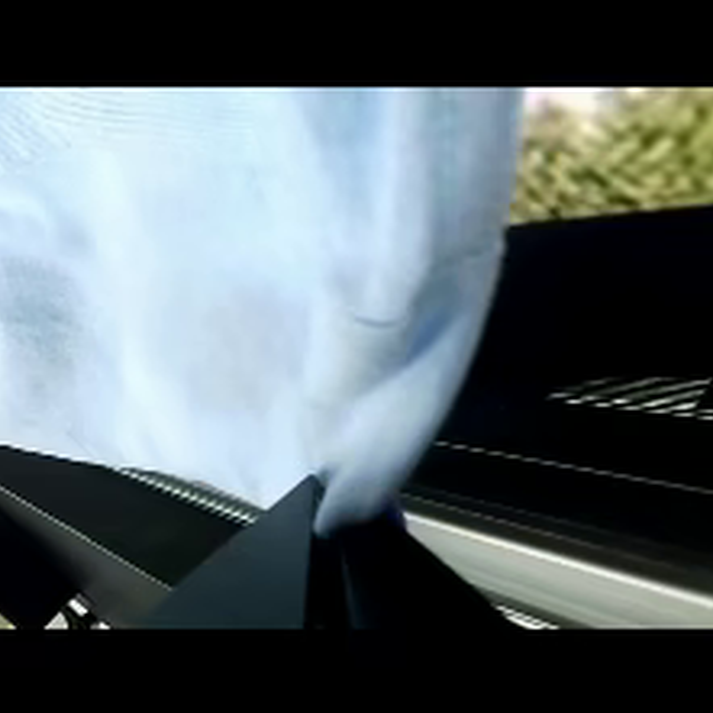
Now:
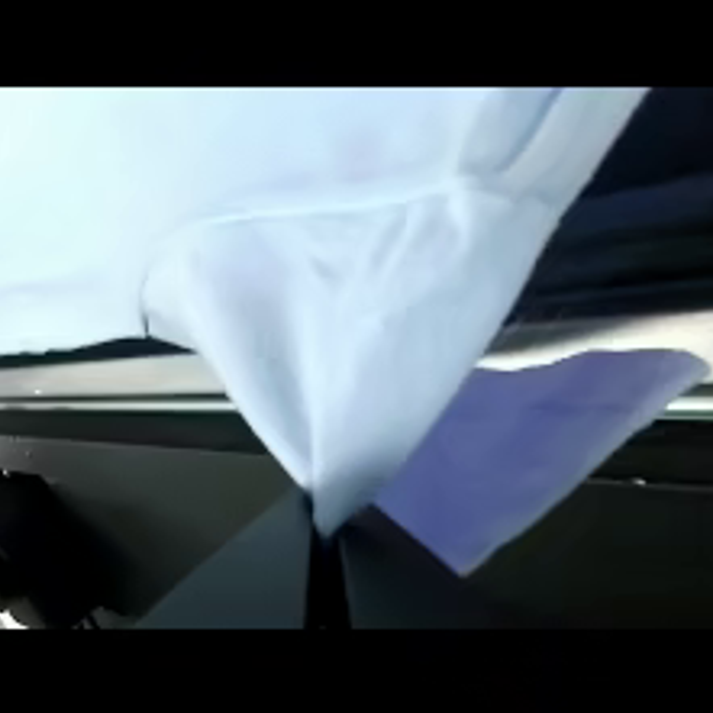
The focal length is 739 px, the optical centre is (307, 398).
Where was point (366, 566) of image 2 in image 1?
on the gripper
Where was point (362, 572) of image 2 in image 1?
on the gripper
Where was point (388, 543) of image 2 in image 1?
on the gripper
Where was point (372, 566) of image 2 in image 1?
on the gripper
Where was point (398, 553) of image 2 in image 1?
on the gripper
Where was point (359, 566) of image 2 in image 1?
on the gripper
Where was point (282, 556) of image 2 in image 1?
on the gripper
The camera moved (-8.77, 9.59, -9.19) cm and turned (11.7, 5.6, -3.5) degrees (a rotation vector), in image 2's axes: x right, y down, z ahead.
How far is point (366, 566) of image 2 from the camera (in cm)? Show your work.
Same point in image 1: it moves with the camera, so can't triangulate
Depth by eye ≈ 11.8 cm
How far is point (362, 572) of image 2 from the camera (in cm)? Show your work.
Same point in image 1: it moves with the camera, so can't triangulate
Depth by eye ≈ 11.6 cm
